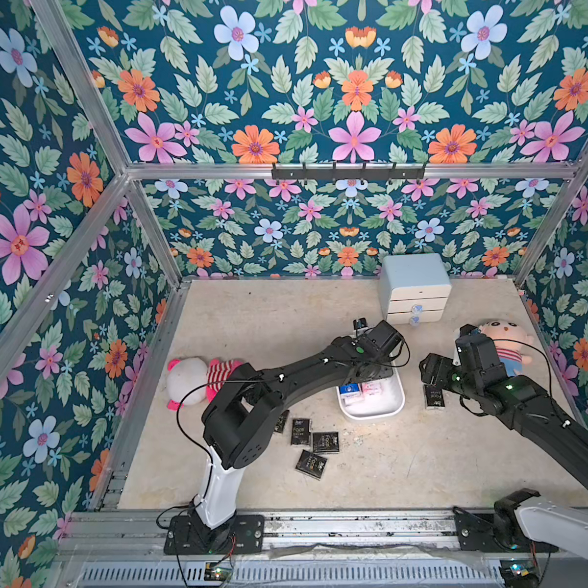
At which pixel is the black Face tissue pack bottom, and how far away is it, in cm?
(309, 462), 82.5 cm
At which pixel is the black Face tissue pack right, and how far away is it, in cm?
(328, 441), 85.6 cm
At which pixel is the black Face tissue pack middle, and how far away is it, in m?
(300, 435), 0.867 m
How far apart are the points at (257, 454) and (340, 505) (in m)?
0.369
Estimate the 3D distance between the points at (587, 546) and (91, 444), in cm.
99.3
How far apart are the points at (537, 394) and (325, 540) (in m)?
0.516
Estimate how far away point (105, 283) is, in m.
0.905
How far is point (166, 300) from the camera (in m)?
1.228
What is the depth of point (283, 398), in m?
0.517
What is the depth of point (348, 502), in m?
0.795
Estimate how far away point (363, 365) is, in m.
0.652
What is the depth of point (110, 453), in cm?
91.5
